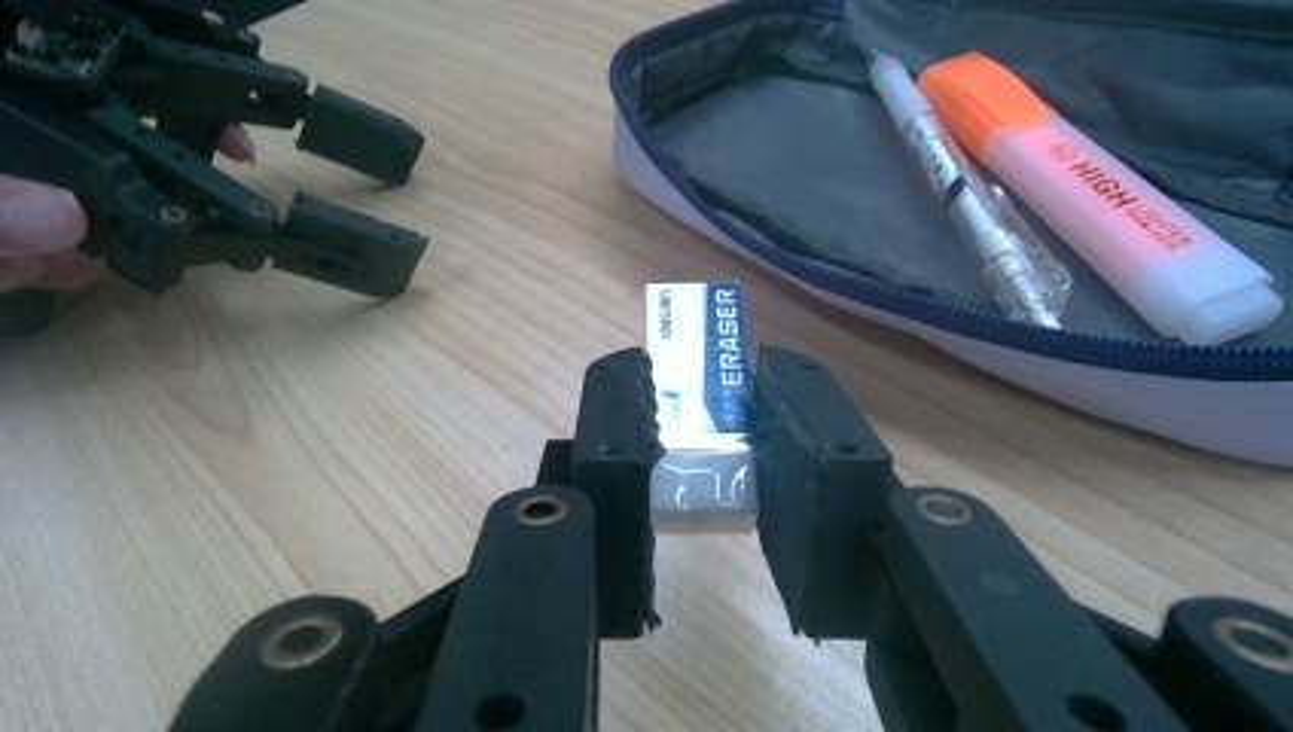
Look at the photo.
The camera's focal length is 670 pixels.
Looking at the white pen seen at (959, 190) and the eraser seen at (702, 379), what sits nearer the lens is the eraser.
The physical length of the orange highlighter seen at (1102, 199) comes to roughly 5 inches.
